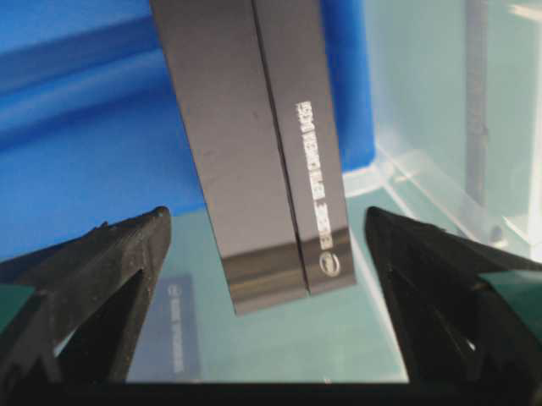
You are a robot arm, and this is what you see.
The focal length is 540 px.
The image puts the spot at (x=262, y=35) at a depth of 174 millimeters.
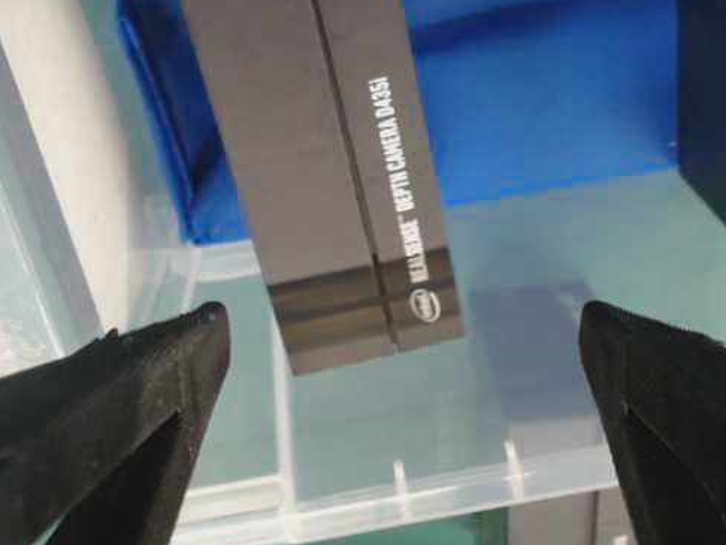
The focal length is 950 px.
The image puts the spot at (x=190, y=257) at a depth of 353 millimeters.
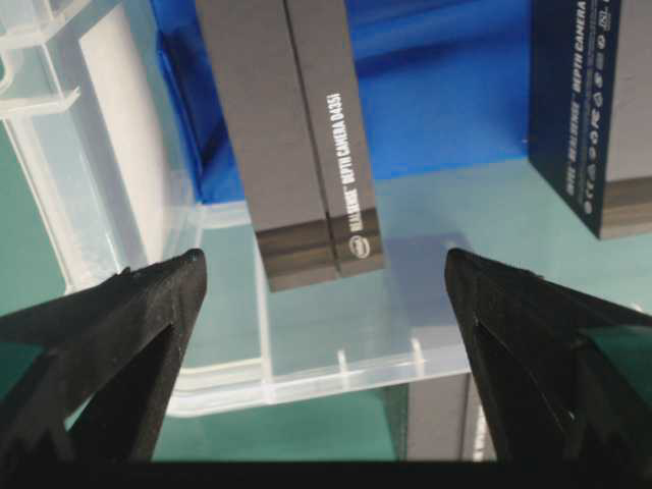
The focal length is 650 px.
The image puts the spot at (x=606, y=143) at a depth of 268 millimeters.
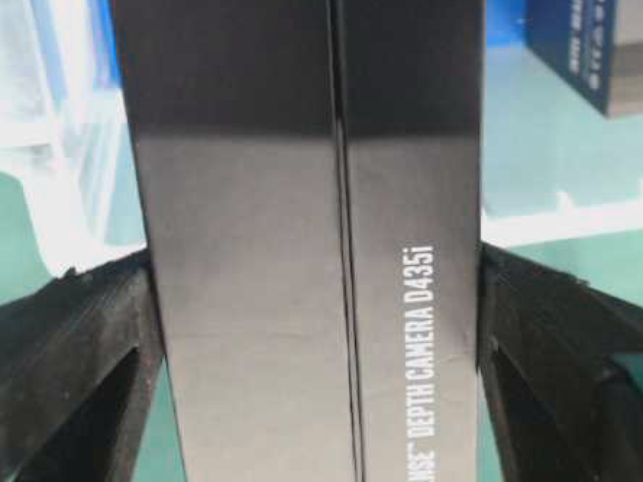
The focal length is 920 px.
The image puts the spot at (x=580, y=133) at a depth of 359 millimeters.
